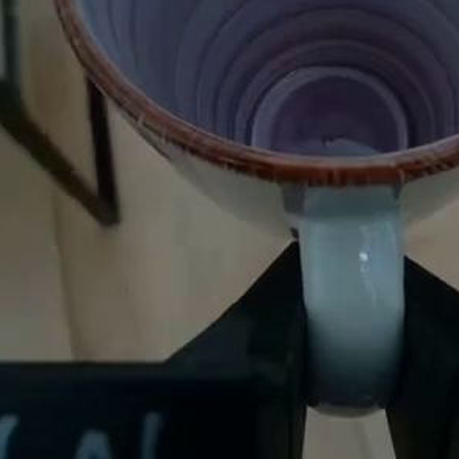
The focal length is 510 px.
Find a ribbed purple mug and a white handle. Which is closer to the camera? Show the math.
Ribbed purple mug: pixel (329, 41), depth ≈ 13.0 cm
White handle: pixel (350, 221), depth ≈ 7.3 cm
Depths: 7.3 < 13.0
Closer: white handle
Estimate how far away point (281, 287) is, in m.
0.082
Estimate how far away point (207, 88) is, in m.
0.115
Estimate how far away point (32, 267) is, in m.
0.271
